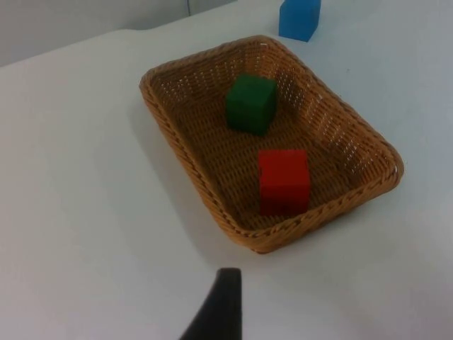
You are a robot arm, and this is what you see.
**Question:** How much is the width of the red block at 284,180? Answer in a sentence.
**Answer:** A grasp on the red block at 284,180 requires a jaw opening of about 1.9 inches.

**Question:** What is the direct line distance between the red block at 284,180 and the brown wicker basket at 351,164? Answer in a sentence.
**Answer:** As the crow flies, the red block at 284,180 to the brown wicker basket at 351,164 is 4.0 inches.

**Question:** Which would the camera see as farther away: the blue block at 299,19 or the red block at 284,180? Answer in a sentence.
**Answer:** For the blue block at 299,19 versus the red block at 284,180, the deeper object is the blue block.

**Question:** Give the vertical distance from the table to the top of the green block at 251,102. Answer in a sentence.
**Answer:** Measured up from the table, the highest point of the green block at 251,102 is at 2.4 inches.

